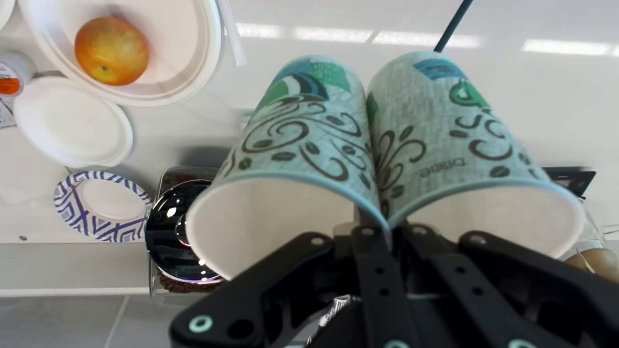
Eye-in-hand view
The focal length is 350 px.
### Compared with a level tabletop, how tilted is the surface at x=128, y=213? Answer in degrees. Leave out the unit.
11

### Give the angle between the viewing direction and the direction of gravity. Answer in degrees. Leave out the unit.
37

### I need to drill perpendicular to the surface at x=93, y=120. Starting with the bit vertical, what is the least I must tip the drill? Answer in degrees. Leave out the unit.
1

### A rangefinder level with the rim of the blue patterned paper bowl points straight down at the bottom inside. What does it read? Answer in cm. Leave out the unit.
2.2

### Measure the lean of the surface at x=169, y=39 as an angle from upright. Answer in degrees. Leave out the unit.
89

